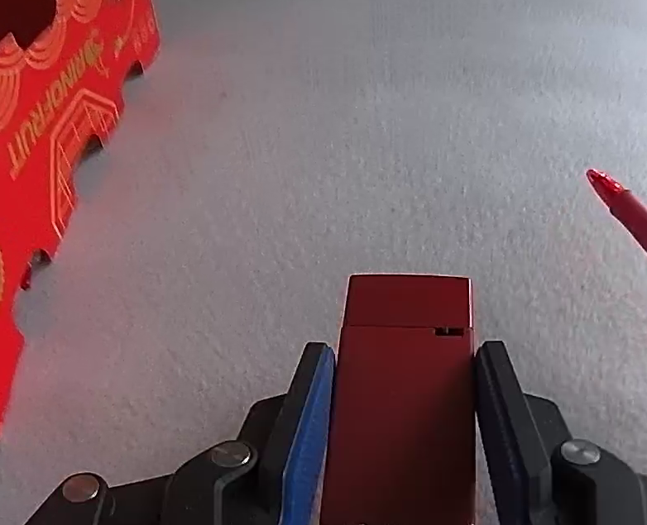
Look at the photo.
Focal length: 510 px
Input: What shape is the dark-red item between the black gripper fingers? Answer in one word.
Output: Rectangular
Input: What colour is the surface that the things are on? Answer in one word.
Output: Grey
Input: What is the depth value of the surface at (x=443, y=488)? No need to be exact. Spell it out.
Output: Four inches.
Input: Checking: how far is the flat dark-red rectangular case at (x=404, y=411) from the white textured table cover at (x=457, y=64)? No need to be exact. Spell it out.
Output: Nine inches.
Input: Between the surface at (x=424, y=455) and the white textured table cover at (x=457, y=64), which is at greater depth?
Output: The white textured table cover at (x=457, y=64).
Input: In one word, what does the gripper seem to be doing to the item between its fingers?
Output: Grasping
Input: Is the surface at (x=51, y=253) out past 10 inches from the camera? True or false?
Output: False.
